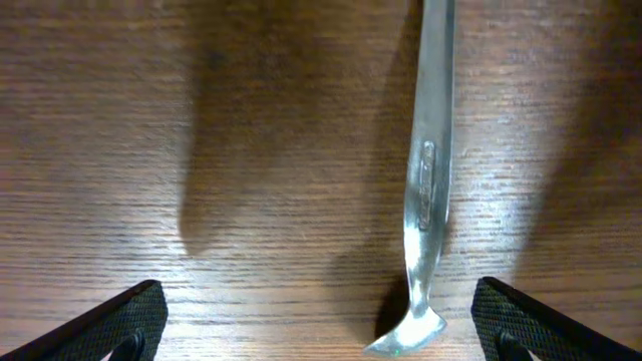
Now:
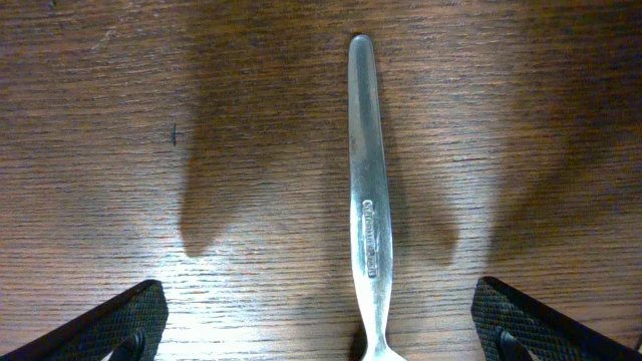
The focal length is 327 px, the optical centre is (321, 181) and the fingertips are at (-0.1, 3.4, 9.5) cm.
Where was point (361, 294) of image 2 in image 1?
[409, 249]
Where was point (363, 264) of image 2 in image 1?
[415, 215]
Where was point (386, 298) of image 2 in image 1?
[434, 255]
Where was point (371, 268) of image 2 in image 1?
[423, 220]
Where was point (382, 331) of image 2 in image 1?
[427, 290]
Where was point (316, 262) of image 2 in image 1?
[357, 217]
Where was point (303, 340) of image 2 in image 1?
[331, 302]
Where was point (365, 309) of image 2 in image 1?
[411, 265]
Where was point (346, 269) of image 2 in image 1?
[388, 225]
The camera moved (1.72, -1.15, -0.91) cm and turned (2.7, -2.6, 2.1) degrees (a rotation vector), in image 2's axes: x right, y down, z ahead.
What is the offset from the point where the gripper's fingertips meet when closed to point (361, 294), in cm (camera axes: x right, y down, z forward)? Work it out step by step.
Match in image 1: (409, 249)
Lens distortion: small
With the camera's turn undone = (409, 249) rotated by (-2.7, 2.6, -2.1) degrees = (429, 263)
Shift in x = 429 - 361 = 68 px
Pixels from centre = 429 - 321 = 108 px
Depth = (focal length · move right - pixels from centre · move ahead) / shift = (327 · 1.72 - 108 · (-0.91)) / 68 = (562.44 - (-98.28)) / 68 = 660.72 / 68 = 9.7 cm
Right of the camera = (x - centre x) · depth / focal length = (361 - 321) · 9.7 / 327 = 1.2 cm
Down from the camera = (y - centre y) · depth / focal length = (294 - 181) · 9.7 / 327 = 3.4 cm
From the fingertips = (right, down, depth) - fingertips = (1.2, 3.4, 9.7) - (-0.1, 3.4, 9.5) = (1.3, 0.0, 0.2) cm
Would the fingertips close on that exact spot? yes
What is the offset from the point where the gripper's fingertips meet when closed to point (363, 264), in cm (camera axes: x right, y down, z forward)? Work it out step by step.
Match in image 1: (415, 215)
Lens distortion: small
With the camera's turn undone = (415, 215) rotated by (-2.7, 2.6, -2.1) degrees = (433, 227)
Shift in x = 433 - 363 = 70 px
Pixels from centre = 433 - 321 = 112 px
Depth = (focal length · move right - pixels from centre · move ahead) / shift = (327 · 1.72 - 112 · (-0.91)) / 70 = (562.44 - (-101.92)) / 70 = 664.36 / 70 = 9.5 cm
Right of the camera = (x - centre x) · depth / focal length = (363 - 321) · 9.5 / 327 = 1.2 cm
Down from the camera = (y - centre y) · depth / focal length = (264 - 181) · 9.5 / 327 = 2.4 cm
From the fingertips = (right, down, depth) - fingertips = (1.2, 2.4, 9.5) - (-0.1, 3.4, 9.5) = (1.3, -1.0, 0.0) cm
Would the fingertips close on that exact spot? yes
